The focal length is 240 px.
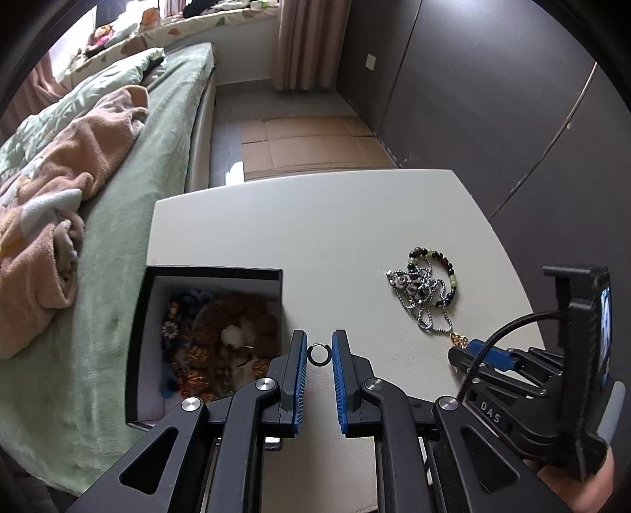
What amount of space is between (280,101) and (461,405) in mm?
1621

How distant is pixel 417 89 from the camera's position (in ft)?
2.303

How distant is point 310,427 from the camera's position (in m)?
0.164

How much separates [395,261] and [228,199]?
19.5 cm

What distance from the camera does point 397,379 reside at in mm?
189

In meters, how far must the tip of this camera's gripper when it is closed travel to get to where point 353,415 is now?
0.064

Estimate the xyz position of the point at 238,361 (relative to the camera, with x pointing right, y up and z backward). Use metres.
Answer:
(-0.060, -0.065, -0.168)

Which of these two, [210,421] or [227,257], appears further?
[227,257]

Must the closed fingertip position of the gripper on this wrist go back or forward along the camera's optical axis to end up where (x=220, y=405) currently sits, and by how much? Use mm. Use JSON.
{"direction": "back", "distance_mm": 61}

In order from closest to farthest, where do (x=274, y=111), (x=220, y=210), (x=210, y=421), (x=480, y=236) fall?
(x=210, y=421), (x=220, y=210), (x=480, y=236), (x=274, y=111)

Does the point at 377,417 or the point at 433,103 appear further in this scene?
the point at 433,103

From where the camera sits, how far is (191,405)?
64 millimetres

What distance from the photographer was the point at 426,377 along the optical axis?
0.627ft

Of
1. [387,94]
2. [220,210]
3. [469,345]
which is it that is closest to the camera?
[469,345]

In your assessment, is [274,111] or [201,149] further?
[274,111]

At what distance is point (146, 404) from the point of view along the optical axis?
0.120 m

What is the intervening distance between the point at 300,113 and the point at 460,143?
91.8cm

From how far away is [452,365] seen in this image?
192mm

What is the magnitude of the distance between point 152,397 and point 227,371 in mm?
65

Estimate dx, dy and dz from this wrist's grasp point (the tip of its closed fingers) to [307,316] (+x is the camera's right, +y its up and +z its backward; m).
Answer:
(-0.008, -0.001, -0.076)

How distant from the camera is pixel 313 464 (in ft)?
0.487

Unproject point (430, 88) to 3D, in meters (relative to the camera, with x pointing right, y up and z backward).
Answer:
(0.423, 0.693, -0.635)

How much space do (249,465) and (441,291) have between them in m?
0.240

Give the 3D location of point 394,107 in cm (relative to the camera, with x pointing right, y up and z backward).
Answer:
(35.3, 76.0, -87.9)

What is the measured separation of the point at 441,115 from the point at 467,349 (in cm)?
83.7

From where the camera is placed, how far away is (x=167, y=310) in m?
0.163

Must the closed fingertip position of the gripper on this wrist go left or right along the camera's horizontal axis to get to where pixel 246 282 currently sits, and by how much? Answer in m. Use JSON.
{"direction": "left", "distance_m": 0.050}
